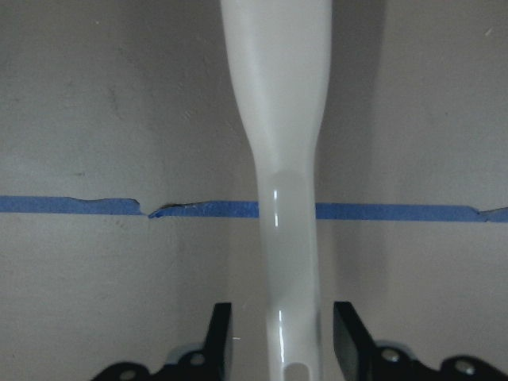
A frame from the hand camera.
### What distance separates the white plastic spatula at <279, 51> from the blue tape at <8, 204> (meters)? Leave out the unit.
0.176

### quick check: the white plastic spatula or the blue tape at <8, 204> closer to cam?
white plastic spatula

